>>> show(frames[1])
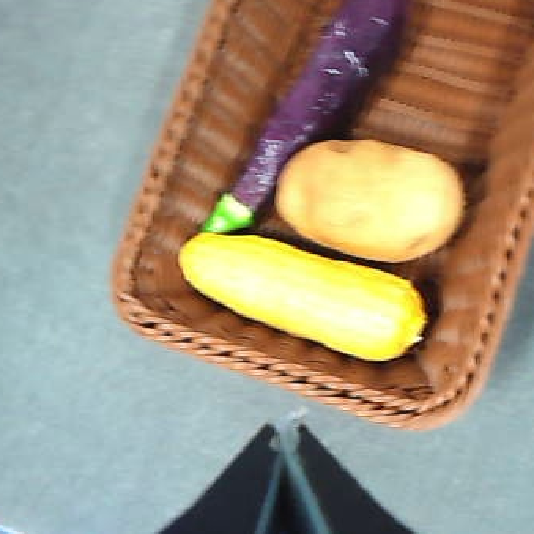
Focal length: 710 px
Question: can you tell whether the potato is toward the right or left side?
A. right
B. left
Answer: A. right

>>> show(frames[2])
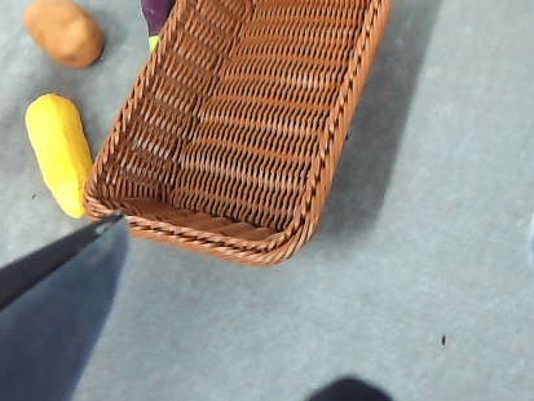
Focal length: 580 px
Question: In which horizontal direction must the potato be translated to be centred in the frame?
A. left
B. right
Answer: B. right

